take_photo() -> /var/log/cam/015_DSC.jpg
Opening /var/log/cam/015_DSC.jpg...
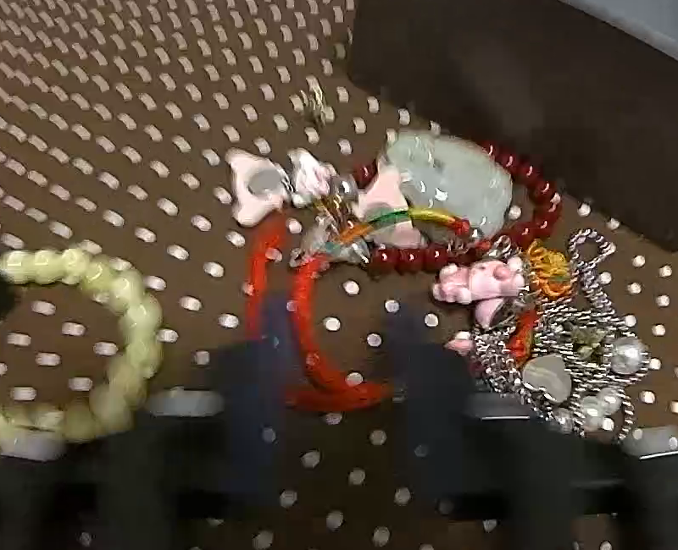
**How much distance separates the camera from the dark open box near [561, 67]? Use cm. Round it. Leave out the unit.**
13

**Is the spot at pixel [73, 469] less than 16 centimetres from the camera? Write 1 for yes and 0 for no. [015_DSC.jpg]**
1

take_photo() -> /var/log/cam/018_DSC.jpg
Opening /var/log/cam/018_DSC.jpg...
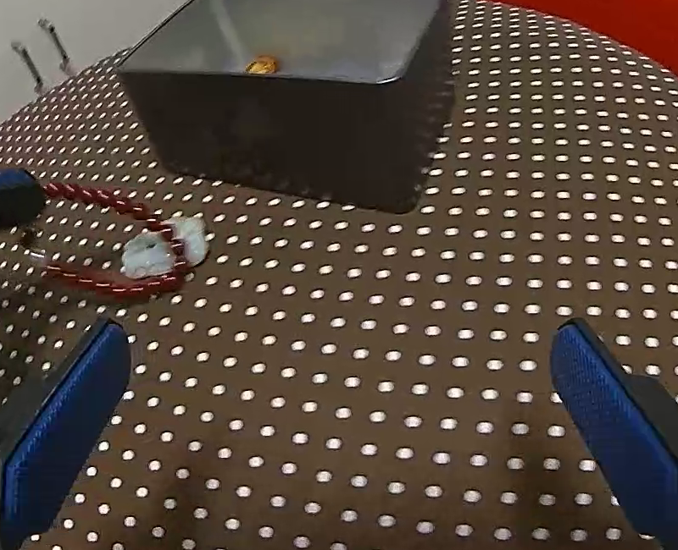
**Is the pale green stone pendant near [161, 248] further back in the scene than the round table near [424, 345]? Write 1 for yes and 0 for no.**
1

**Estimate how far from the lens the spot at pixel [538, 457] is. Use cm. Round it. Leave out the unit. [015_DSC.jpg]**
7

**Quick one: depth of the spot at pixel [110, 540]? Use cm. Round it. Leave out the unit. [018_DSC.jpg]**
16

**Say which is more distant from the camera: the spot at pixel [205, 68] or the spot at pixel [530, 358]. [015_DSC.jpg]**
spot at pixel [205, 68]

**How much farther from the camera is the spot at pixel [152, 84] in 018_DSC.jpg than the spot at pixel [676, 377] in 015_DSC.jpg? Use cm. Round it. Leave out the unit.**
8

